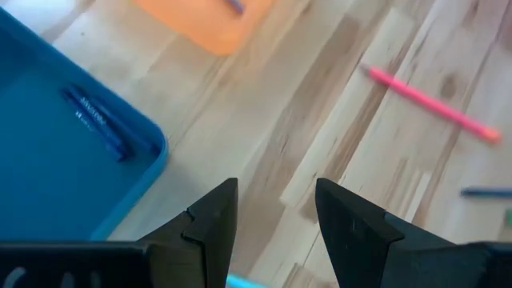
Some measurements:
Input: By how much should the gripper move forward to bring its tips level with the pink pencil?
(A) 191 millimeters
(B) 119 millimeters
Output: A
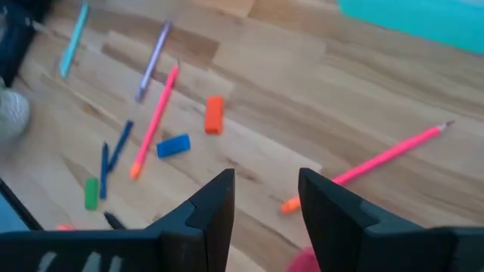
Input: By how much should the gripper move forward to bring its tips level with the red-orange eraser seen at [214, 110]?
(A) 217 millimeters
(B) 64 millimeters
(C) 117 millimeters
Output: A
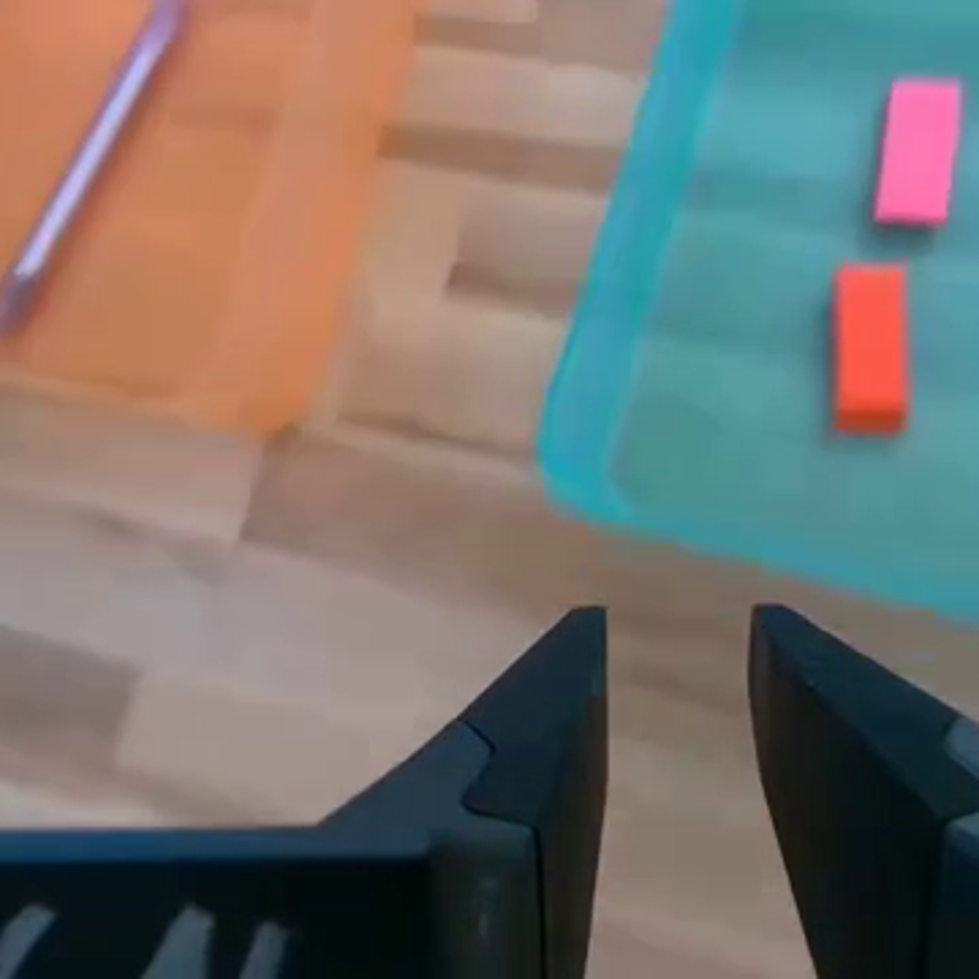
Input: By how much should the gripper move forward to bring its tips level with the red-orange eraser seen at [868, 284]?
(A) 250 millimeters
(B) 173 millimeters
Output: B
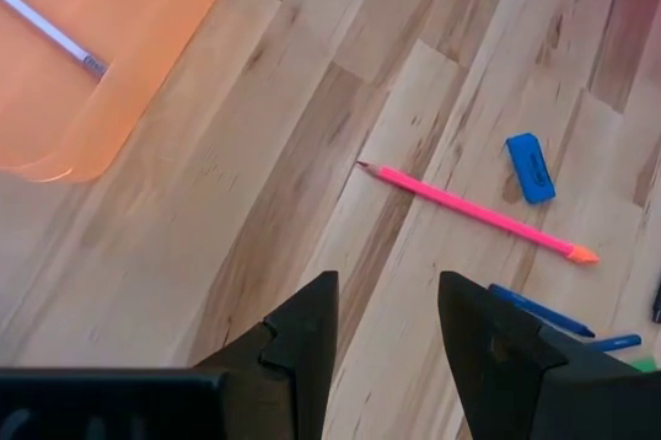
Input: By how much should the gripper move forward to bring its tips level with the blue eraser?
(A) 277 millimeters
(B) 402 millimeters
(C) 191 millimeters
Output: C
